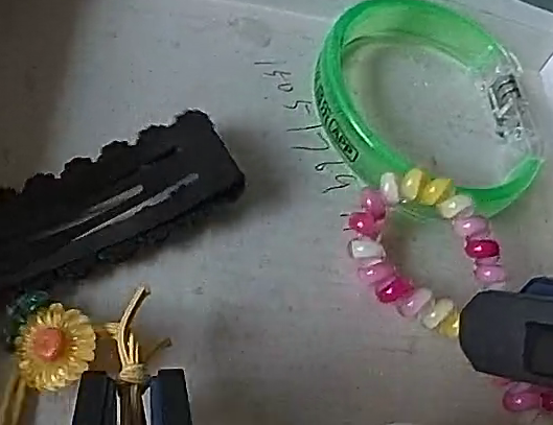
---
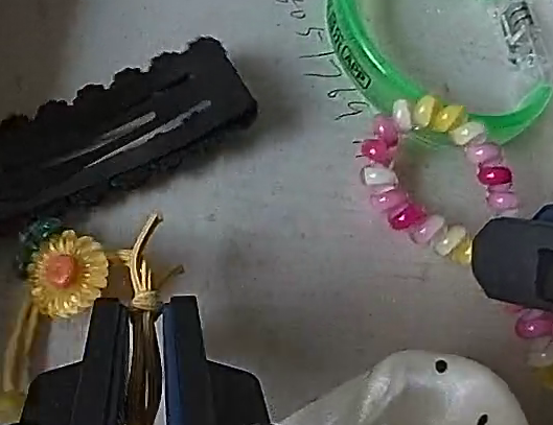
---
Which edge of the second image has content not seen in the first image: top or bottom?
bottom
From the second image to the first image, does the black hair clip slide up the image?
no
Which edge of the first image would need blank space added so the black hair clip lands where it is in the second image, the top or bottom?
bottom
